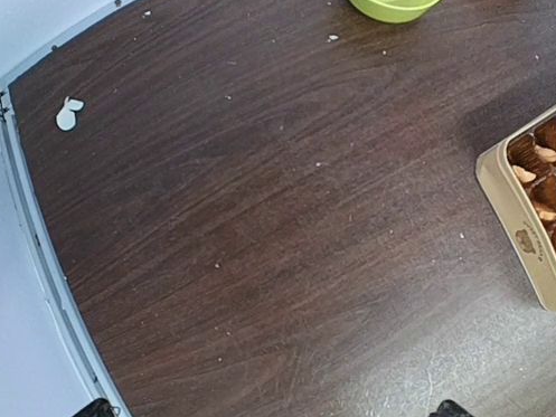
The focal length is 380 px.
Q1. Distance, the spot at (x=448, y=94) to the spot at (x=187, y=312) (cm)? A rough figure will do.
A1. 34 cm

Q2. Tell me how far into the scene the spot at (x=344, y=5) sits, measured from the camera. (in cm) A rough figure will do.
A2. 37 cm

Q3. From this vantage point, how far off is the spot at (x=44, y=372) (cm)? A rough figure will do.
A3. 29 cm

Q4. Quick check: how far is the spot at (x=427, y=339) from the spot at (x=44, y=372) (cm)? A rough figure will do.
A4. 37 cm

